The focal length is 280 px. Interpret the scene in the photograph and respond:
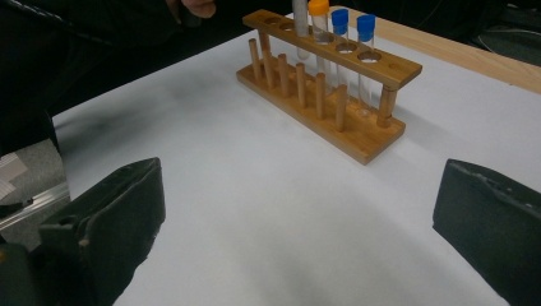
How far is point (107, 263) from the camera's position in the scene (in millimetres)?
61

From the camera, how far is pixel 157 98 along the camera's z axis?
16.74 inches

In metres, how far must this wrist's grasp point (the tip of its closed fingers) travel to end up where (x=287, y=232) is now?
0.151

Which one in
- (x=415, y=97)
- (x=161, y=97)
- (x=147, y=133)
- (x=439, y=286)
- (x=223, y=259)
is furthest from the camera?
(x=161, y=97)

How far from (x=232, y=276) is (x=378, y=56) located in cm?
24.3

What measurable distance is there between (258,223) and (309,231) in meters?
0.047

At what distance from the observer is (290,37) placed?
0.322 metres

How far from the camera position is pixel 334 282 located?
0.706ft

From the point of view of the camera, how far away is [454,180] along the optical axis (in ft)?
0.256

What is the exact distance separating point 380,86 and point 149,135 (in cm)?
31.6

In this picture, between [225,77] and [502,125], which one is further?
[225,77]

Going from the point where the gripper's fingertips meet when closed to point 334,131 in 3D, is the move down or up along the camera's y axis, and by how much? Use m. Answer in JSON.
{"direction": "up", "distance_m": 0.029}

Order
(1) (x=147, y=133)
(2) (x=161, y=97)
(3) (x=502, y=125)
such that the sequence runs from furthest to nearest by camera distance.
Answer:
(2) (x=161, y=97) > (1) (x=147, y=133) > (3) (x=502, y=125)

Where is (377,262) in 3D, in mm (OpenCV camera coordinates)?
(86, 88, 221)

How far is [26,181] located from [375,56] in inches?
64.08

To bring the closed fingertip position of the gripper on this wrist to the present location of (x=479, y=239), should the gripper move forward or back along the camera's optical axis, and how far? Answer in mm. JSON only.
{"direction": "back", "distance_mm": 40}

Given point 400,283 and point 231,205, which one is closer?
point 400,283

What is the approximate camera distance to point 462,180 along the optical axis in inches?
2.97

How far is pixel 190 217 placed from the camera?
0.897 ft

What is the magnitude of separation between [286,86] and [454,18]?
4.651 feet

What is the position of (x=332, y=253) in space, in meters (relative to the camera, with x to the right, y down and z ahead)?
(0.052, 0.084, 0.231)

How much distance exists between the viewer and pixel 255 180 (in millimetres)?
293

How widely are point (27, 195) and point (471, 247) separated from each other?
5.365 ft

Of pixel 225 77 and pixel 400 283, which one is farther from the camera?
pixel 225 77

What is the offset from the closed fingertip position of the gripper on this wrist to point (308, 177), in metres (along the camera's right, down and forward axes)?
(0.030, 0.020, 0.174)

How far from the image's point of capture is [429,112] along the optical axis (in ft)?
1.074

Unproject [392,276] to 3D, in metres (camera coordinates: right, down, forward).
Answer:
(0.094, 0.095, 0.212)
